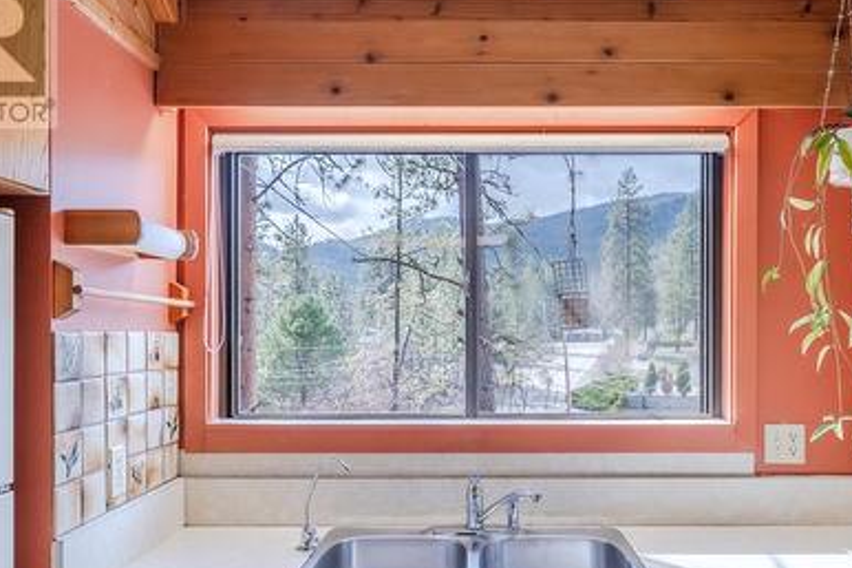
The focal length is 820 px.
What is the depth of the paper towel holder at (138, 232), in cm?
168.3
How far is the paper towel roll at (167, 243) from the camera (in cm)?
191.3
